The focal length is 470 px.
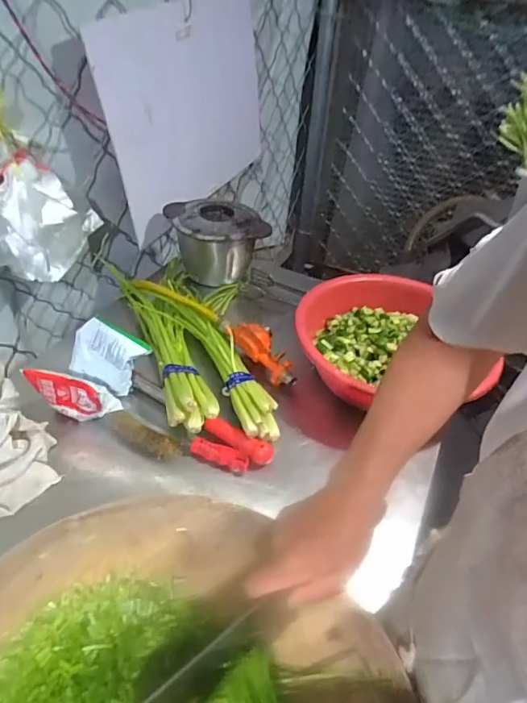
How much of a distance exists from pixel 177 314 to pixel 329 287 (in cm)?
29.5

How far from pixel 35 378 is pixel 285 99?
1136mm

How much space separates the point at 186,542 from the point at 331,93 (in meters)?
1.415

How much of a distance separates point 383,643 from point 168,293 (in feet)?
2.270

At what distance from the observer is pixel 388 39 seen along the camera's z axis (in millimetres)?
1371

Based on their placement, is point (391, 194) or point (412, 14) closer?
point (412, 14)

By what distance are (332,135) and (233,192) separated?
43.1 cm

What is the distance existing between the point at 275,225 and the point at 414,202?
511 mm

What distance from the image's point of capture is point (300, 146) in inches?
62.65

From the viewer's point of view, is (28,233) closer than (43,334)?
Yes

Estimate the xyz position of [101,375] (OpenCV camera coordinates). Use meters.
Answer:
(-0.265, 0.039, 0.770)

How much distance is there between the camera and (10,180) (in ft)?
2.673

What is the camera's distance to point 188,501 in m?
0.567

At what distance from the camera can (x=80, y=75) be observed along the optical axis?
0.884m

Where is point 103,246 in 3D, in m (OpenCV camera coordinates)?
(-0.378, -0.249, 1.117)

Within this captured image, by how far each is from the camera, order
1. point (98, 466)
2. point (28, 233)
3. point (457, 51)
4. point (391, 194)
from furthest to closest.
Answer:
point (391, 194) → point (457, 51) → point (28, 233) → point (98, 466)

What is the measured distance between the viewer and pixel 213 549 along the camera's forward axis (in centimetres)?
52.1

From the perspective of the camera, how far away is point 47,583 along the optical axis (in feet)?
1.583

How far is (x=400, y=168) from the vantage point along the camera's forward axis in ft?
5.395

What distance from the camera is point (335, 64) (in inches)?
54.21

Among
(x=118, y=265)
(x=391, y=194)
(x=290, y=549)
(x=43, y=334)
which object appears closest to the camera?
(x=290, y=549)

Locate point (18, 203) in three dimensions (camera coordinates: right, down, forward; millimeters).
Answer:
(-419, -253, 809)

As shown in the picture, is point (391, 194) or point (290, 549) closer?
point (290, 549)
